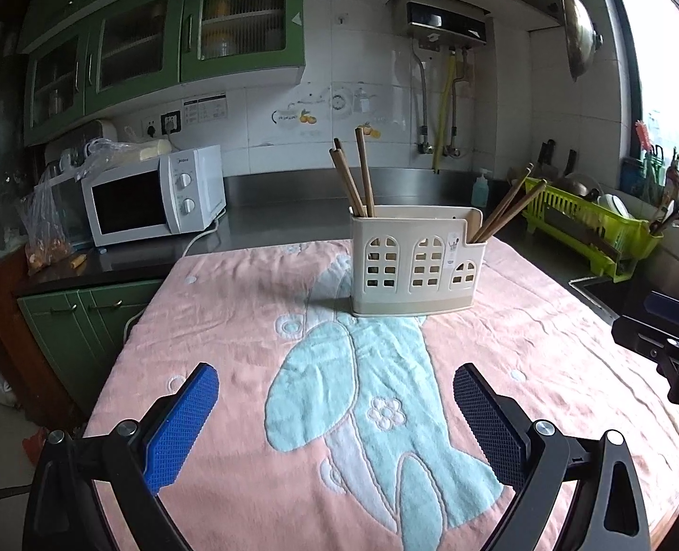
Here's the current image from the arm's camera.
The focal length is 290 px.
> I'd like the distance from the camera to the pink towel at <238, 356>.
33.7 centimeters from the camera.
> quick q: the spot at pixel <181, 400> farther from cam than the white microwave at <153, 197>? Write 1 for yes and 0 for no.
0
> does the cream plastic utensil holder at <416, 278> sit closer to the lens than the spot at pixel <325, 143> does
Write 1 for yes and 0 for no.
1
> Which is nearest the camera out of the spot at pixel <551, 296> and the spot at pixel <485, 238>?
Should be the spot at pixel <485, 238>.
> Seen from the camera, which is farther off, the spot at pixel <299, 376> or the spot at pixel <357, 340>?
The spot at pixel <357, 340> sits farther back.
> How far are the spot at pixel <485, 238> and the spot at pixel <181, 400> from each other?
Roughly 40.2 centimeters.
> Can you tell if the spot at pixel <171, 259> is more than 40 centimeters away from the camera? Write 1 for yes and 0 for no.
1
